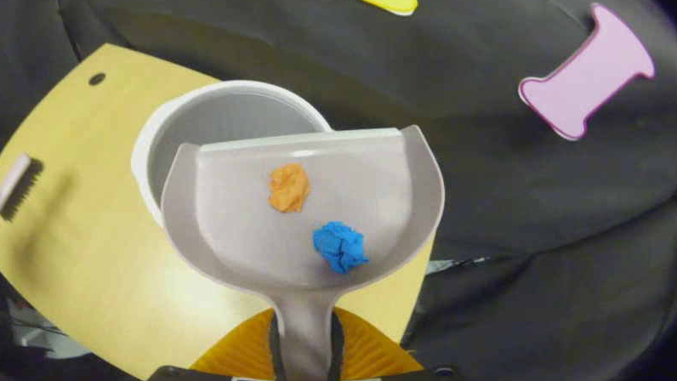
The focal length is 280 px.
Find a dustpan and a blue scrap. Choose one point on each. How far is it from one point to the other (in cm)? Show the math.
Dustpan: pixel (241, 241), depth ≈ 18.3 cm
Blue scrap: pixel (339, 243), depth ≈ 17.0 cm
Gap in the image plane ≈ 6.3 cm
Depth gap = 18.3 - 17.0 = 1.3 cm
Straight-line distance = √(gap in the image plane² + depth gap²) = √(6.3² + 1.3²) = 6.4 cm
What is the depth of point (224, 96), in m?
0.30
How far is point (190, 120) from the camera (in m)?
0.30
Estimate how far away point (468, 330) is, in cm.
64.6
